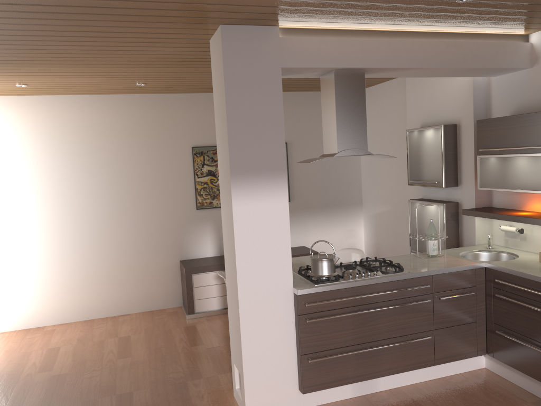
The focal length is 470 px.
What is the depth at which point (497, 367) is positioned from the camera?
12.3 feet

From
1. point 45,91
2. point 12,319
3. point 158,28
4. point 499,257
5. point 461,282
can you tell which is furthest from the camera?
point 12,319

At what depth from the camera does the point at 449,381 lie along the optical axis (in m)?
3.68

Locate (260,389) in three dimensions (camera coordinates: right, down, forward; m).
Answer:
(-0.07, 1.31, 3.29)

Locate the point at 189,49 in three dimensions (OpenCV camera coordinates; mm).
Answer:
(-629, -1191, 3636)

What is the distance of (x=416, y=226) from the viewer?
499 centimetres

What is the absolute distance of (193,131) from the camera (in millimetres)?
5934

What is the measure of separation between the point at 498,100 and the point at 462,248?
1361 mm

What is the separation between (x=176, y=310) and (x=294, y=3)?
425 cm

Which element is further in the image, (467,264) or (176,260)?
(176,260)

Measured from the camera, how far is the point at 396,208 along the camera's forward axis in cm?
588

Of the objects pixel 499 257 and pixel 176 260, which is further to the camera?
pixel 176 260

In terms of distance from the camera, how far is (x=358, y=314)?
11.1 feet

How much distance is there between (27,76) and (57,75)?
0.85 ft

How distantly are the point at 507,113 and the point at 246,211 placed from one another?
2.54m

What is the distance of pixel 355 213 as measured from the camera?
6700 mm

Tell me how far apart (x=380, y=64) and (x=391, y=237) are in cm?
313

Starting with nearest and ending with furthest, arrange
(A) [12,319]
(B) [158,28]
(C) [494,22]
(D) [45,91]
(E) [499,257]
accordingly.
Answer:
(B) [158,28]
(C) [494,22]
(E) [499,257]
(D) [45,91]
(A) [12,319]

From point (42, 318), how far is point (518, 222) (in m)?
5.17

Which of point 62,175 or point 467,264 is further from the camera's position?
point 62,175

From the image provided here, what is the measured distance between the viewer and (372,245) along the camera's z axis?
6540 mm

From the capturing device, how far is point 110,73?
4.39m

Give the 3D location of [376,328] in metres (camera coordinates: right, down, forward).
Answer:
(0.78, 0.92, 3.45)
